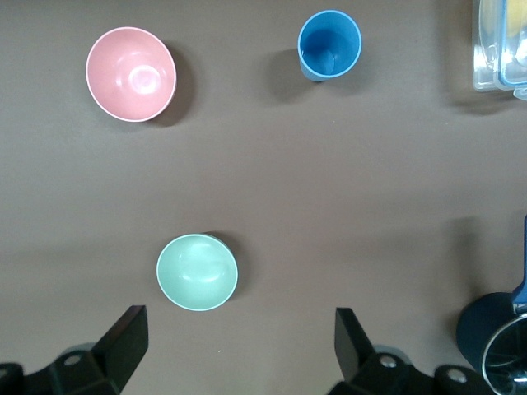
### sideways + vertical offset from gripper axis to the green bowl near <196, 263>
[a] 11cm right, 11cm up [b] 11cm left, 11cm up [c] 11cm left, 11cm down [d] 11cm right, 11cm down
c

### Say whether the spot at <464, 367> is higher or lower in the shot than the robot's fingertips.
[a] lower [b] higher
a

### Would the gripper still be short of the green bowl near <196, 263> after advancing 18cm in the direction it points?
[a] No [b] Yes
b

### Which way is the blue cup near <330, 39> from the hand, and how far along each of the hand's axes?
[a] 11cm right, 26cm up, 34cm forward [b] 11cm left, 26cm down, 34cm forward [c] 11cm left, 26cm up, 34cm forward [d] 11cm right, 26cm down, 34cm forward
a

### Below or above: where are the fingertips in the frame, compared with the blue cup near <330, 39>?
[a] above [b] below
b

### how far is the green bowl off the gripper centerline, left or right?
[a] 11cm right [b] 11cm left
b

